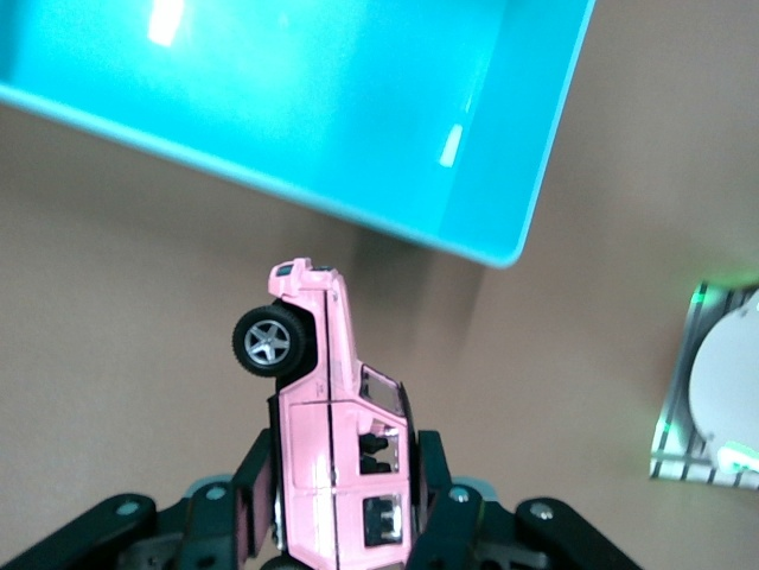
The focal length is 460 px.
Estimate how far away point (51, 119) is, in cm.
27.3
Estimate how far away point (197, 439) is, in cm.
31.6
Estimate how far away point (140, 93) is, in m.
0.28
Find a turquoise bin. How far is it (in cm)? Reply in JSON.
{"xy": [401, 118], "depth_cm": 33.6}
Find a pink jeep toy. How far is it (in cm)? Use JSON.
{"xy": [340, 428], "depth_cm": 13.6}
